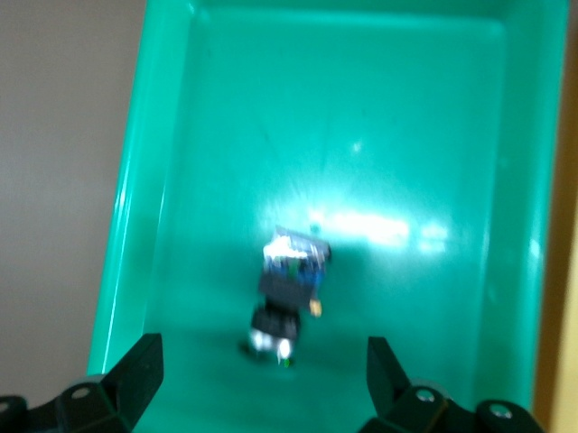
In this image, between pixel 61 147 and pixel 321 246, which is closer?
pixel 321 246

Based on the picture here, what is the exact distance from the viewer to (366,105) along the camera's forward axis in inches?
8.95

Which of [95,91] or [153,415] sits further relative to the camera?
[95,91]

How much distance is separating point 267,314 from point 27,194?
20.0 centimetres

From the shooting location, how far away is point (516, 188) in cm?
20.4

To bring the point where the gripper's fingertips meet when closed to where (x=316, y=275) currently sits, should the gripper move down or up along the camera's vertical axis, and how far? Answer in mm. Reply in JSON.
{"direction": "up", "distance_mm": 27}

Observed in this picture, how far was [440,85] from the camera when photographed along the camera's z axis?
22.2 cm

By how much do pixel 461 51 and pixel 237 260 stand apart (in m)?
0.198

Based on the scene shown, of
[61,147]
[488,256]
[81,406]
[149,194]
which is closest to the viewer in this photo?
[81,406]

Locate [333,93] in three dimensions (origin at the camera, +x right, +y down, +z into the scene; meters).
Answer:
(0.028, -0.083, 0.231)

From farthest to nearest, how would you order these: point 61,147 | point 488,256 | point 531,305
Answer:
1. point 61,147
2. point 488,256
3. point 531,305

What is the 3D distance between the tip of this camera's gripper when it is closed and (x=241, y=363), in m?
0.074

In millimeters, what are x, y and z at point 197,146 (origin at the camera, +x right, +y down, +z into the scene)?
(-65, -49, 240)

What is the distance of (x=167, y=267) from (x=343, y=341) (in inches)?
4.96

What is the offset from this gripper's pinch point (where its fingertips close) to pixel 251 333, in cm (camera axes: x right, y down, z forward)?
(-1.2, 0.7, 3.7)

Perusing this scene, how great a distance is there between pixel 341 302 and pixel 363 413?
0.225 feet

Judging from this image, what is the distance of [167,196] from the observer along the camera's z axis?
0.240m

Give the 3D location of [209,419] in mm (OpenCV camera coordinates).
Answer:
(-53, 130, 224)

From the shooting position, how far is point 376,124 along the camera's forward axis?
0.226 meters

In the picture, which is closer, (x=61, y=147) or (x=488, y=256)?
(x=488, y=256)

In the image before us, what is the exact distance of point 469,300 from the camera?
0.692 ft

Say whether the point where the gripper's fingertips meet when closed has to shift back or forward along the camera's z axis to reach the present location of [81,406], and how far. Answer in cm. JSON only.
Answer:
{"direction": "back", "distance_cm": 6.4}

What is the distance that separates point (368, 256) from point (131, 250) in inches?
5.99

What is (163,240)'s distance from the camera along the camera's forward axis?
0.781 feet

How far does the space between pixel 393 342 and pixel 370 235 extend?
0.067m

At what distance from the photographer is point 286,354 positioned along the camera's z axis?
0.651 ft

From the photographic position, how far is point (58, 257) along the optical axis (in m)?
0.246
